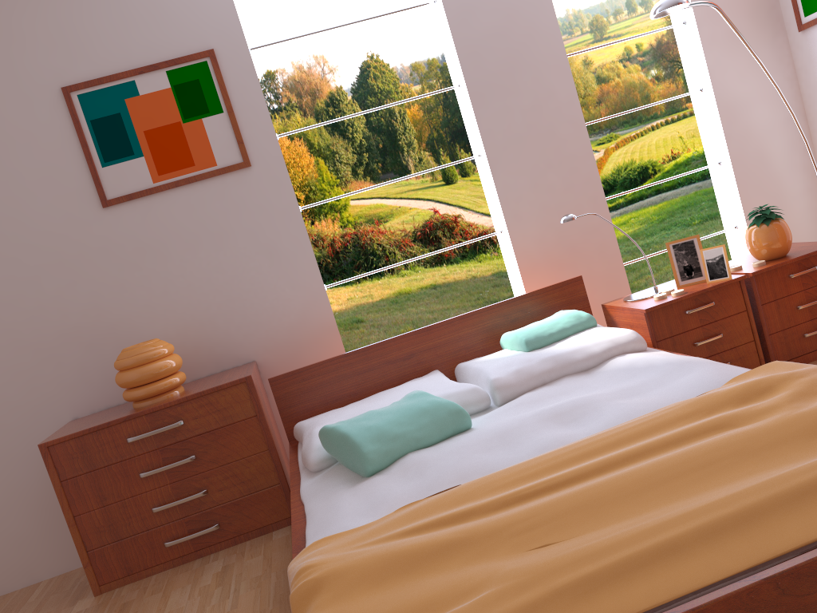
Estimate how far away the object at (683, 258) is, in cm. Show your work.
Endpoints: (683, 238), (695, 284)
Actual span ~ 19.1 cm
Span in the image = sqrt((695 - 683)**2 + (284 - 238)**2) = 48 px
Focal length ~ 710 px
Depth = focal length * actual span / span in the image = 710 * 19.1 / 48 = 282.5 cm
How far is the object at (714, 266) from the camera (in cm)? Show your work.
Endpoints: (713, 246), (719, 281)
Actual span ~ 13.8 cm
Span in the image = sqrt((719 - 713)**2 + (281 - 246)**2) = 36 px
Depth = focal length * actual span / span in the image = 710 * 13.8 / 36 = 272.2 cm
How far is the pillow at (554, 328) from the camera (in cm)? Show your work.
Endpoints: (502, 348), (590, 314)
Actual span ~ 38.1 cm
Span in the image = sqrt((590 - 502)**2 + (348 - 314)**2) = 94 px
Depth = focal length * actual span / span in the image = 710 * 38.1 / 94 = 287.8 cm
